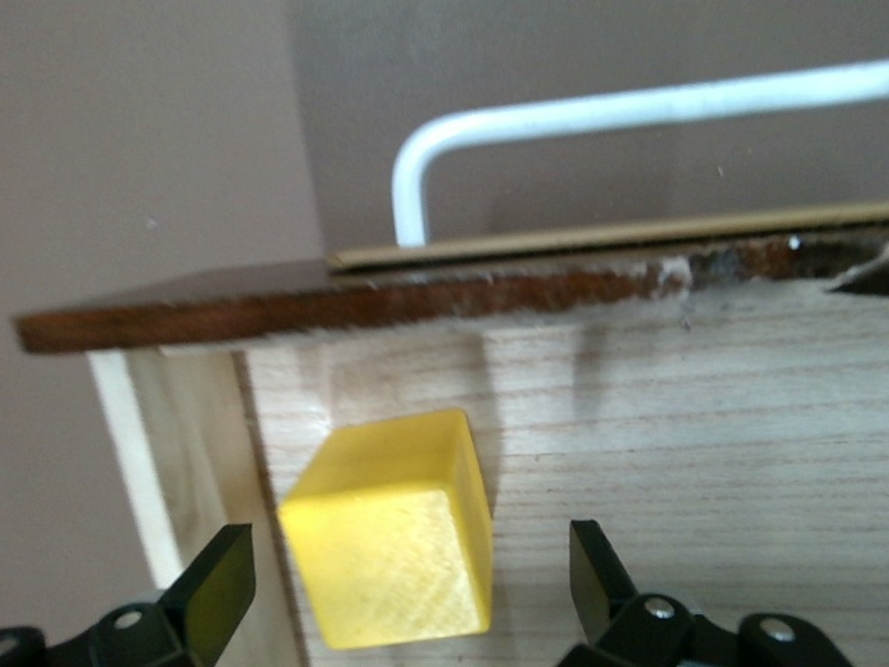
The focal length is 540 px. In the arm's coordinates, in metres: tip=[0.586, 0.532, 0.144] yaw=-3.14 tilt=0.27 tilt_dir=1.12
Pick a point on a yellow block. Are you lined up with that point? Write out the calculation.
Yellow block: at (397, 534)
Spot straight below the gripper: (412, 531)
Error right in the image ≈ 0.002 m
Error up in the image ≈ 0.021 m
Image right, in the arm's axes = (cos(yaw), sin(yaw)) = (cos(-3.14), sin(-3.14)) = (-1.000, -0.002)
Image up, in the arm's axes = (-sin(yaw), cos(yaw)) = (0.002, -1.000)
Move = error right × image right + error up × image up = 0.002 × (-1.000, -0.002) + 0.021 × (0.002, -1.000) = (-0.002, -0.021) m
Target = tip + move = (0.586, 0.532) + (-0.002, -0.021) = (0.584, 0.511) m
Distance to move = √((-0.002)² + (-0.021)²) = 0.021 m
Lined up (within 0.02 m)? 0.021 ≥ 0.02, so no
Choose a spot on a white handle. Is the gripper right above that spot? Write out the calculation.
White handle: at (582, 118)
Spot straight below the gripper: (412, 531)
Error right in the image ≈ 0.059 m
Error up in the image ≈ 0.120 m
Image right, in the arm's axes = (cos(yaw), sin(yaw)) = (cos(-3.14), sin(-3.14)) = (-1.000, -0.002)
Image up, in the arm's axes = (-sin(yaw), cos(yaw)) = (0.002, -1.000)
Move = error right × image right + error up × image up = 0.059 × (-1.000, -0.002) + 0.120 × (0.002, -1.000) = (-0.059, -0.120) m
Target = tip + move = (0.586, 0.532) + (-0.059, -0.120) = (0.527, 0.412) m
Distance to move = √((-0.059)² + (-0.120)²) = 0.134 m
Lined up (within 0.02 m)? 0.134 ≥ 0.02, so no
